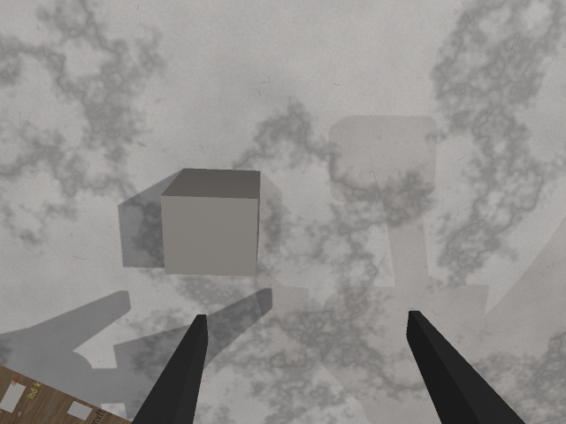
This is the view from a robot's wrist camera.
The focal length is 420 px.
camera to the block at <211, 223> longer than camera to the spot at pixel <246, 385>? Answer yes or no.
no
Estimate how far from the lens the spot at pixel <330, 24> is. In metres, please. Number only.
0.158
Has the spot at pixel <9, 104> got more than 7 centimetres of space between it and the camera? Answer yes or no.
yes
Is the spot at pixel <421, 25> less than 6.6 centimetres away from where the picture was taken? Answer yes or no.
no
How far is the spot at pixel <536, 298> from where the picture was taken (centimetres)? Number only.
20.0
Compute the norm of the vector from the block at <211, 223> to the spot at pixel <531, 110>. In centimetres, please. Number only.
13.5
